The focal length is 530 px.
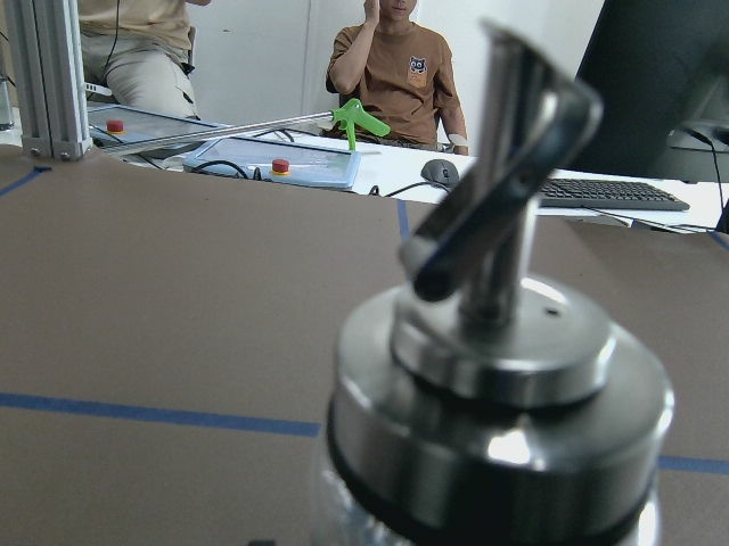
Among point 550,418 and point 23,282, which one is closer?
point 550,418

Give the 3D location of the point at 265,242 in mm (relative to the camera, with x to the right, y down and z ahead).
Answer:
(-93, -27, 492)

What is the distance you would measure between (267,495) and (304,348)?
0.119 metres

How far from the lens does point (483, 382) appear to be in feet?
0.470

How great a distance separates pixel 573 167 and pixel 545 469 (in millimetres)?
695

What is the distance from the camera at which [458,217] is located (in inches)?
5.89

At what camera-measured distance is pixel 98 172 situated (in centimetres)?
59.4

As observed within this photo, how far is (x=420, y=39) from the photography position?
2.072 m

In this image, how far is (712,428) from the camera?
338mm

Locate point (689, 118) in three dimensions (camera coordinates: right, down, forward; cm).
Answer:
(45.9, -21.7, 74.5)

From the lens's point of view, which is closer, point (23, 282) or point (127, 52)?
point (23, 282)

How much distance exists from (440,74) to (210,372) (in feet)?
6.568

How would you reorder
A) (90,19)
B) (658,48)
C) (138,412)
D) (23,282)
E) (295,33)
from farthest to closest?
(295,33)
(90,19)
(658,48)
(23,282)
(138,412)

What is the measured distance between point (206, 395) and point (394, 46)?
2.024m

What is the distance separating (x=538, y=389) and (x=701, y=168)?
829 millimetres

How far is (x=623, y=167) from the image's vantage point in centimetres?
76.7

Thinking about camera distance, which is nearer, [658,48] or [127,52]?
[658,48]

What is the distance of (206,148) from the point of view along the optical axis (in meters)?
0.975

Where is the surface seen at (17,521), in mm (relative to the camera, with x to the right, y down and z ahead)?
(-147, 106, 221)

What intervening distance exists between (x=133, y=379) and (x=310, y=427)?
0.108 metres

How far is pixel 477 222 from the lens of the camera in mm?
144

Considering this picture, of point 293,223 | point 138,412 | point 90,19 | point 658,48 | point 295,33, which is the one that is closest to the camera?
point 138,412

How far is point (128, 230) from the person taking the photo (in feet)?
1.569
